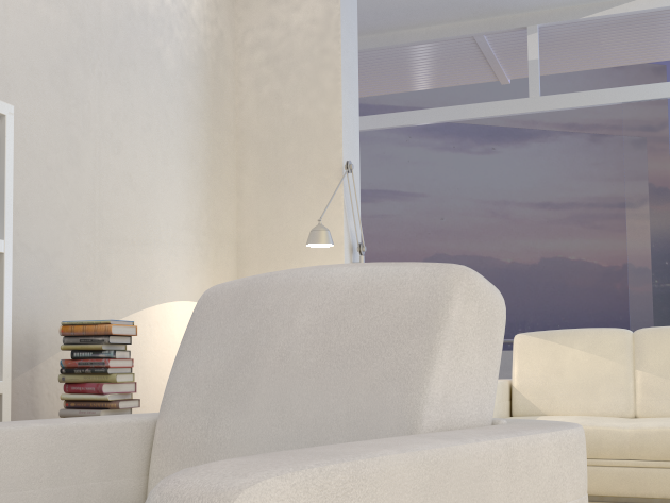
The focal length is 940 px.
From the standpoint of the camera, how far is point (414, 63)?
29.9ft

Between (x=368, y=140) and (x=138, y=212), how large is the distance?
27.4 ft

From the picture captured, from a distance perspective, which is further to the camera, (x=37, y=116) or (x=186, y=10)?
(x=186, y=10)

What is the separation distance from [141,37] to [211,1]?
0.96 meters

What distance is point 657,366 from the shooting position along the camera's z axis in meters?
5.10

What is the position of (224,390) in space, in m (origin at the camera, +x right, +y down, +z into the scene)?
(-0.20, 0.25, 1.69)

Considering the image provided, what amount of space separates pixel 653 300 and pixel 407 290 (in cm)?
649

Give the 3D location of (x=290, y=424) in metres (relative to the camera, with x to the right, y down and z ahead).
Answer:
(-0.07, 0.29, 1.56)

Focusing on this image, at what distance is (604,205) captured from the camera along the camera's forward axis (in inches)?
559

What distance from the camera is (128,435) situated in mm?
1761

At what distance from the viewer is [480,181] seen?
531 inches

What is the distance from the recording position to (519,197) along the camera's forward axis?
1369 centimetres

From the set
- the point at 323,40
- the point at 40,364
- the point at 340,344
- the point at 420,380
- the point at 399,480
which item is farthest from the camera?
the point at 323,40

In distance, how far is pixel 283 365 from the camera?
163cm

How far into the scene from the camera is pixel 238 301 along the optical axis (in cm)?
180

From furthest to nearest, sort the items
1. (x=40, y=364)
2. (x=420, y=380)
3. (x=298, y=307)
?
1. (x=40, y=364)
2. (x=298, y=307)
3. (x=420, y=380)

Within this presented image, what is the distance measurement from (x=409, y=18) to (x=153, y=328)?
171 inches

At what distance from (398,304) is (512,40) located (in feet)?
24.3

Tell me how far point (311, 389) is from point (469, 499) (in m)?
0.42

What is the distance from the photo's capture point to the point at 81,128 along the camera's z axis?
435cm

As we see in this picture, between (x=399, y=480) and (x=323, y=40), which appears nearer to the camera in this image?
(x=399, y=480)

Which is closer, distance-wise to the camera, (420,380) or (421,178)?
(420,380)

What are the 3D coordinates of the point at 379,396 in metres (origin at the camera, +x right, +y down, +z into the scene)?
(0.07, 0.23, 1.48)
